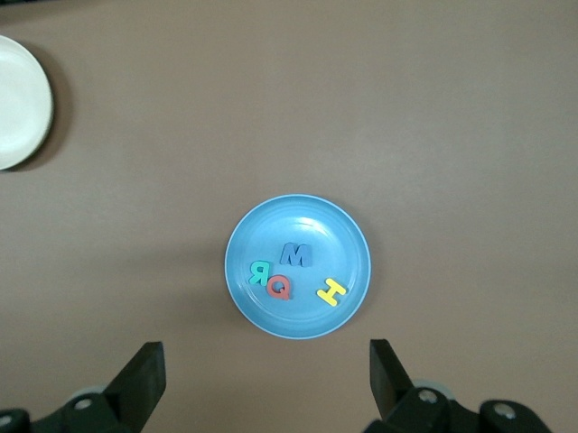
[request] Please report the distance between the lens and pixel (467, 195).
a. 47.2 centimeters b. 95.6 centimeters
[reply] a
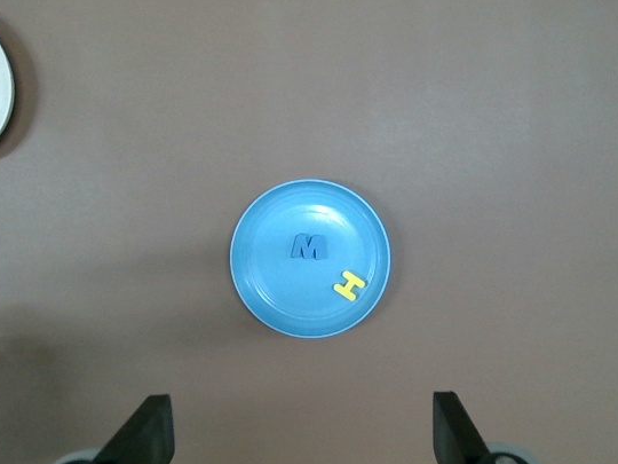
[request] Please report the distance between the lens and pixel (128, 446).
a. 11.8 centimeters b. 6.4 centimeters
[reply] a
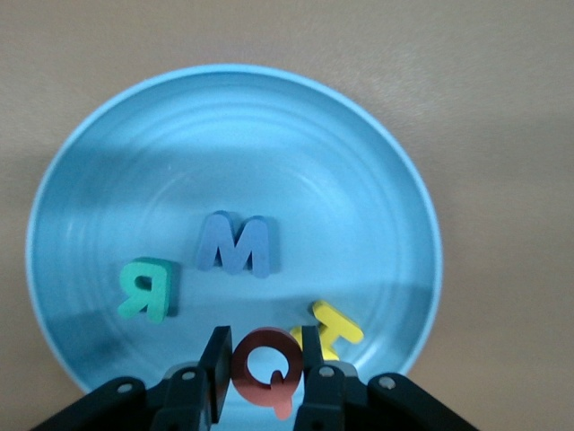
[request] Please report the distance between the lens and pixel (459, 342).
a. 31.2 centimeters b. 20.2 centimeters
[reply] b
